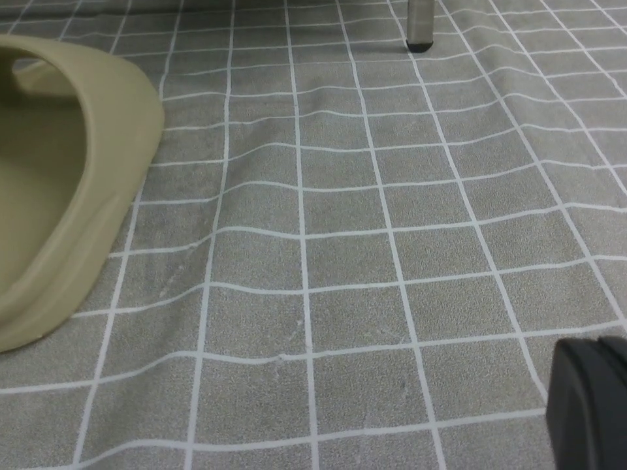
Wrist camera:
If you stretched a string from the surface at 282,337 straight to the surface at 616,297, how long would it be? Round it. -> Roughly 0.16 m
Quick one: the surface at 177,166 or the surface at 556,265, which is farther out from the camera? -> The surface at 177,166
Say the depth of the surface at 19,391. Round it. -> Roughly 0.26 m
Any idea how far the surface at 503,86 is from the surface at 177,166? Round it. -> Roughly 0.24 m
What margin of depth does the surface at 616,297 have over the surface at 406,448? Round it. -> Roughly 0.05 m
